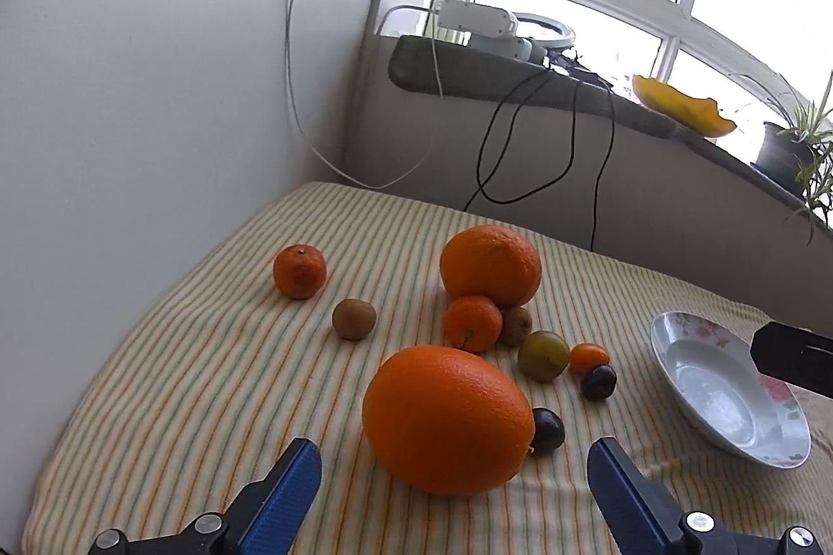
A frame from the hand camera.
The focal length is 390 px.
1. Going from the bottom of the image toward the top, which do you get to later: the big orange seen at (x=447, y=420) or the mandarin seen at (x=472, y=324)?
The mandarin.
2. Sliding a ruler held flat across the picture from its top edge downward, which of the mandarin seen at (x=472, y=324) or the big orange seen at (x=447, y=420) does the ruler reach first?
The mandarin.
